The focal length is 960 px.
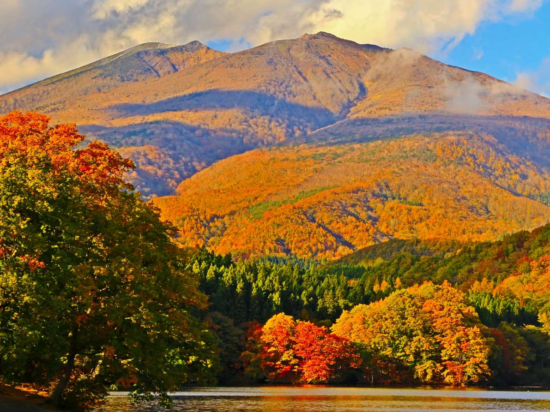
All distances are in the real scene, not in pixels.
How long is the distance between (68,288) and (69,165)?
484 inches

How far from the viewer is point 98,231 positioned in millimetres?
57561

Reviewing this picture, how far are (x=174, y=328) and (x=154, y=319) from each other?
10.1 feet

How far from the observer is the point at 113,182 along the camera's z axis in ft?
208

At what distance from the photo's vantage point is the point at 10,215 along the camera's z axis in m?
51.4

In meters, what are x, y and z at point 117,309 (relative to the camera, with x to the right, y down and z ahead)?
(-8.98, 5.91, 55.07)

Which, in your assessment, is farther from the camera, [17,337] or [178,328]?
[178,328]

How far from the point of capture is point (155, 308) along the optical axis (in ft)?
191

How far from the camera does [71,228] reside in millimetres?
53676

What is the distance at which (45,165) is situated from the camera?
182ft

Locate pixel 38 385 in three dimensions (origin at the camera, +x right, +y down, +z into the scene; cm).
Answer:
(-1558, 1185, 6405)

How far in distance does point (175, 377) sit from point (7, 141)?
18521 mm

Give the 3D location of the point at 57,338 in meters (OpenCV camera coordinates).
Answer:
(-11.50, 7.01, 51.38)

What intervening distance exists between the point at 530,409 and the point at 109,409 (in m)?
34.4

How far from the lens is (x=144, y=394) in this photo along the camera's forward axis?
58.8 meters

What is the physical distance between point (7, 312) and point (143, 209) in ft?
42.2

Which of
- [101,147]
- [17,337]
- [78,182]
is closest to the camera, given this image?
[17,337]

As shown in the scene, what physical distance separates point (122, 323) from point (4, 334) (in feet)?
29.9

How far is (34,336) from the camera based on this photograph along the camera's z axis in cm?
4842

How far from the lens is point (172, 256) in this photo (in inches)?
2403

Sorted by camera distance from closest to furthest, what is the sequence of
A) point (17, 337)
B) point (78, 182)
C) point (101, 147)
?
point (17, 337) → point (78, 182) → point (101, 147)

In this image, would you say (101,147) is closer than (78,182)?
No
